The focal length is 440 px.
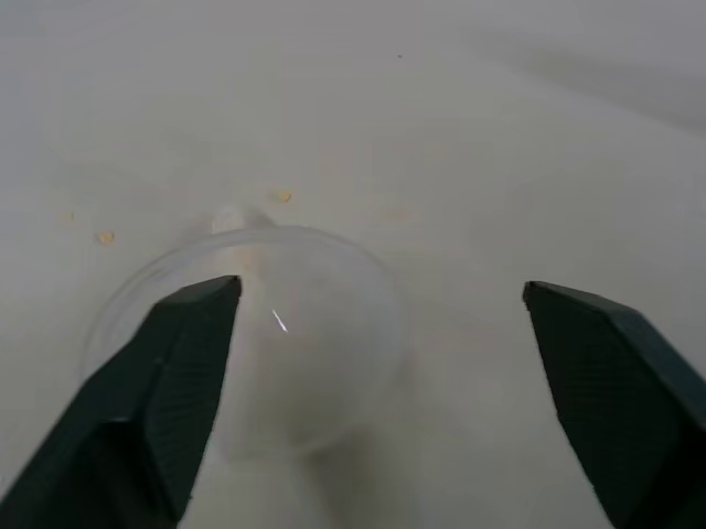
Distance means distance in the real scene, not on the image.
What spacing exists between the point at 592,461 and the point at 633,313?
0.086ft

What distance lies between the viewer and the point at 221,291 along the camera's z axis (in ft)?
0.28

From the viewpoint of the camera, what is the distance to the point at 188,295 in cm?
8.0

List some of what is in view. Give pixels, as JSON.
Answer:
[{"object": "funnel", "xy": [258, 331]}]

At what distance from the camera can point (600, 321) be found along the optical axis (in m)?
0.07

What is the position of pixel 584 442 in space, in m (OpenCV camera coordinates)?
(0.041, 0.031, 0.076)

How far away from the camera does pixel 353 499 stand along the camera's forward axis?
0.10m

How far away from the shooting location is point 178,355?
2.61 inches

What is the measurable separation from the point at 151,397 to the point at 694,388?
0.07 meters

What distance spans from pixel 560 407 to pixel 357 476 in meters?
0.05

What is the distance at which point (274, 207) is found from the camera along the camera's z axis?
16.4 centimetres

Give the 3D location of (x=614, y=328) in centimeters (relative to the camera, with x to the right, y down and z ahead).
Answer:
(4.3, 1.0, 6.9)

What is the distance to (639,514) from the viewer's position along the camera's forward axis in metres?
0.06

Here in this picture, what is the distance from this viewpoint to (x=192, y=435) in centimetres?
7.2

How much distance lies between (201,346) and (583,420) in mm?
68
